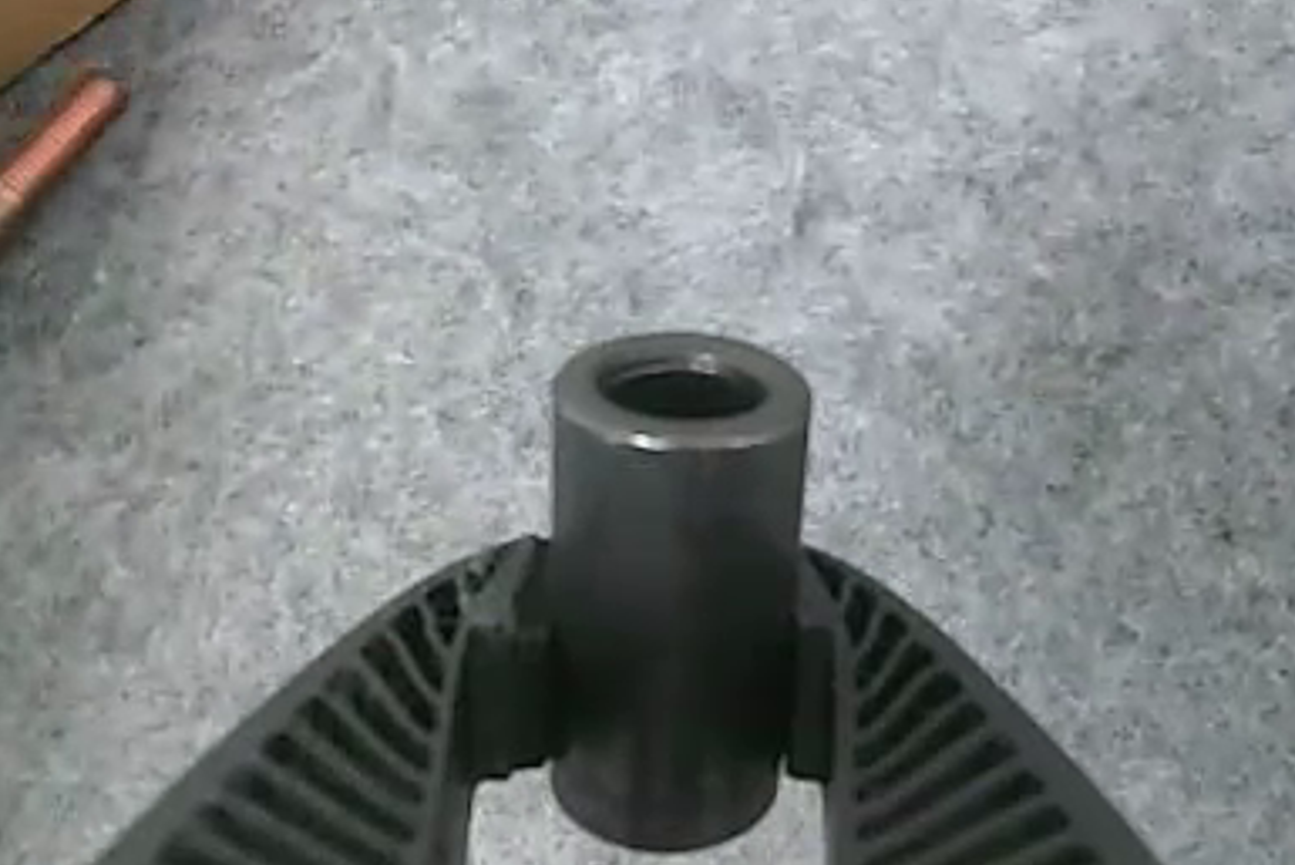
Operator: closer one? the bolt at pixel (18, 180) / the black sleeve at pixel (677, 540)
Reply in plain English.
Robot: Of the bolt at pixel (18, 180) and the black sleeve at pixel (677, 540), nearest the camera position is the black sleeve.
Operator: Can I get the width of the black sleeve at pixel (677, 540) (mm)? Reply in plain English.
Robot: For the black sleeve at pixel (677, 540), the width is 21 millimetres.
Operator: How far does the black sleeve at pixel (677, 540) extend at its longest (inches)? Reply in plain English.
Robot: The longest side of the black sleeve at pixel (677, 540) is approximately 1.7 inches.
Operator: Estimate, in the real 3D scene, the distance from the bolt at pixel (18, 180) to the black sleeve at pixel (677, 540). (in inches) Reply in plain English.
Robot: Between the bolt at pixel (18, 180) and the black sleeve at pixel (677, 540), the distance is 8.6 inches.
